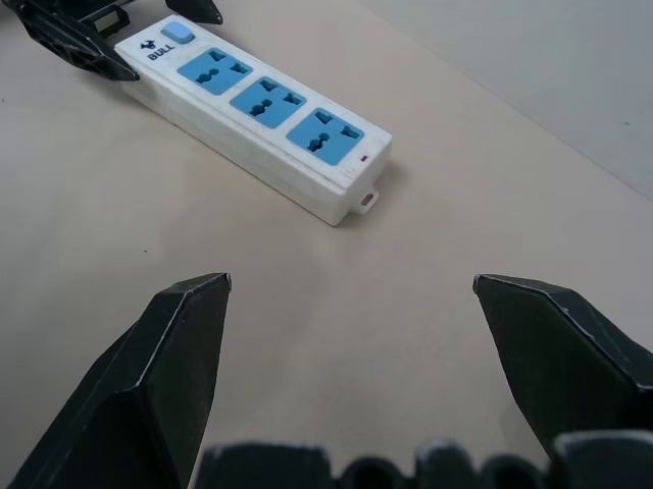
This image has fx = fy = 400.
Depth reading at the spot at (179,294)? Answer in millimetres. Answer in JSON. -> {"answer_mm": 76}
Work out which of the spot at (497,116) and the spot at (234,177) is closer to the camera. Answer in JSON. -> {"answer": "spot at (234,177)"}
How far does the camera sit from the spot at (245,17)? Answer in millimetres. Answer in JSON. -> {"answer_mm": 352}
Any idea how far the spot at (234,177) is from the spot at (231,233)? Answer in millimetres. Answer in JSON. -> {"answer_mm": 42}
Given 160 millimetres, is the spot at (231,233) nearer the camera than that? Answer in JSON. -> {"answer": false}
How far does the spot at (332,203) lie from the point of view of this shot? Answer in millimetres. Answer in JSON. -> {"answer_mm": 232}
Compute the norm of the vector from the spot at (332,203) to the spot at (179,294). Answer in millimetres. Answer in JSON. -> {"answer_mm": 163}
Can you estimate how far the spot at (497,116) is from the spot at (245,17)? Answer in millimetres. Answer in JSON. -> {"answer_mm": 232}
